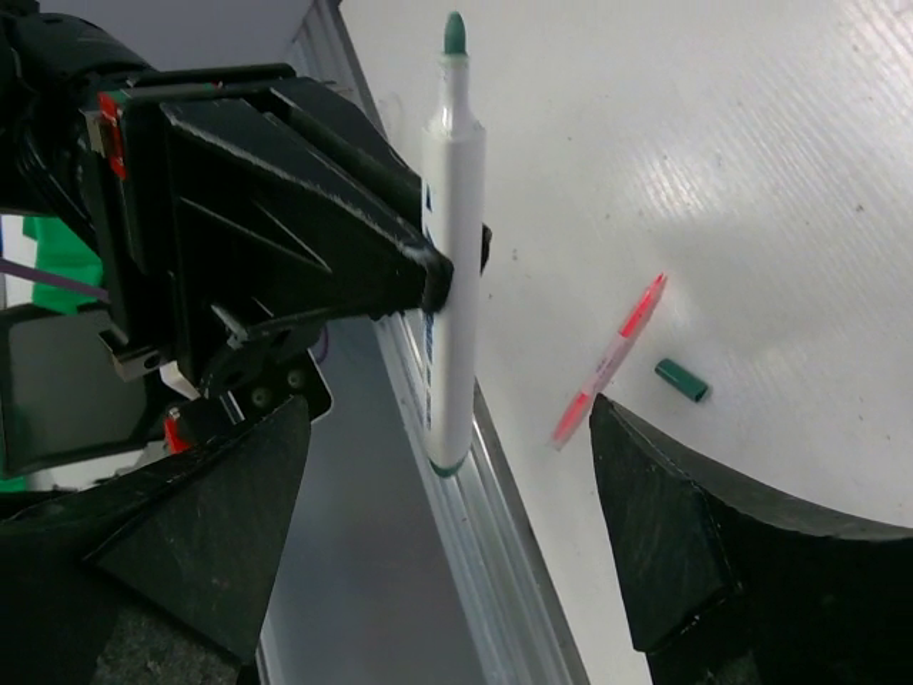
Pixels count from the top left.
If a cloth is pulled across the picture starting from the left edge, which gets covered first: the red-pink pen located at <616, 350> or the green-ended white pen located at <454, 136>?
The green-ended white pen
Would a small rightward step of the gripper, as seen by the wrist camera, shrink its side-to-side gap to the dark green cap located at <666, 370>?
Yes
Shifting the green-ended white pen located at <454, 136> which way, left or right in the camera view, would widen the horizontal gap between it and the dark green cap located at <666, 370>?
Left
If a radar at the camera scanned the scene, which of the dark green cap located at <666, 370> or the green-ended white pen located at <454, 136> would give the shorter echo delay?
The green-ended white pen
